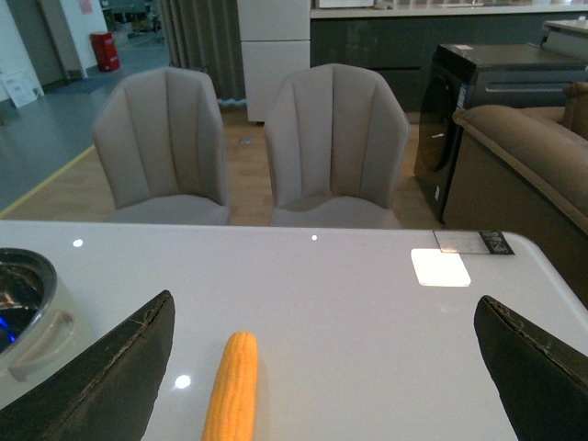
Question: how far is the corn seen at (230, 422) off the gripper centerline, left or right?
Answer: Left 7 cm

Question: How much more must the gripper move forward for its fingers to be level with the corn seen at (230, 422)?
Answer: 13 cm

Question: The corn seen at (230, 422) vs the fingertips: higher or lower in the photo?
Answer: Lower

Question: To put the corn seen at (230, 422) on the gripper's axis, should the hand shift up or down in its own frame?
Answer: Down

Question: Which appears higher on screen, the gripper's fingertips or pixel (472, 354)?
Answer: The gripper's fingertips

